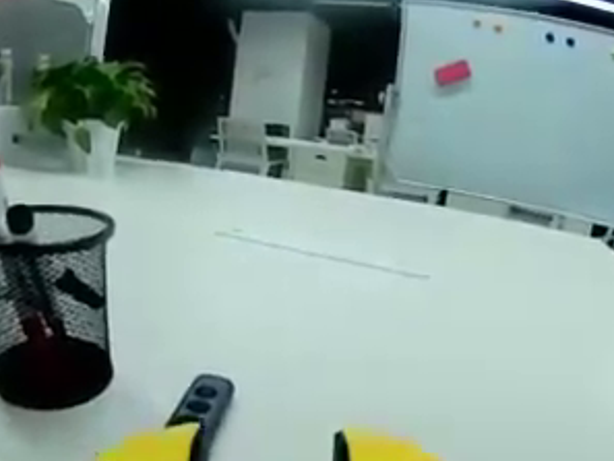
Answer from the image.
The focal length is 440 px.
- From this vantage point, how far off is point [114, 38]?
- Roughly 4.11 metres from the viewpoint.
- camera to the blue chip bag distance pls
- This photo doesn't show any blue chip bag.
